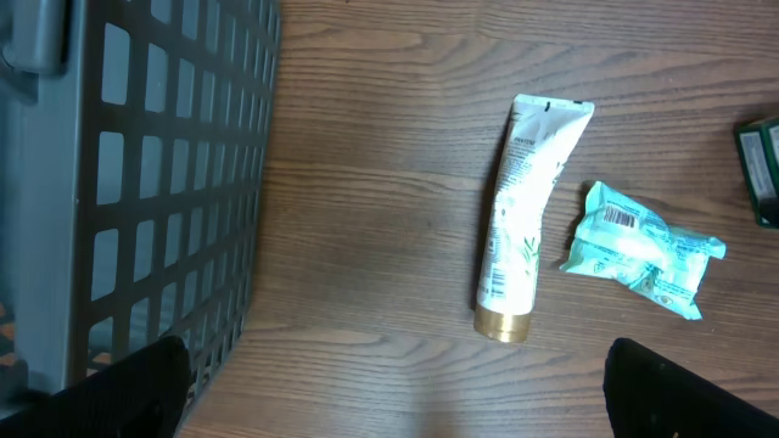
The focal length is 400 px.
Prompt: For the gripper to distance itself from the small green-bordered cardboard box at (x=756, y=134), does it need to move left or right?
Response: Left.

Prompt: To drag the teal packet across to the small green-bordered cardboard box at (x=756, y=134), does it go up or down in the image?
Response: Up.

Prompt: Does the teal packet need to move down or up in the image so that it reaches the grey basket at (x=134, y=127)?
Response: Up.

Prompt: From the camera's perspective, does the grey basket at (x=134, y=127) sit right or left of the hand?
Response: Left.

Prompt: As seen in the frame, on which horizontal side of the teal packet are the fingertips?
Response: Left.

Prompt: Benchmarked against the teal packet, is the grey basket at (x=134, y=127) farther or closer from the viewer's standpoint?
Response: Closer.

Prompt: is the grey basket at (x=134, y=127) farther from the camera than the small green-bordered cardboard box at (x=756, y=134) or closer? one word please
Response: Closer.

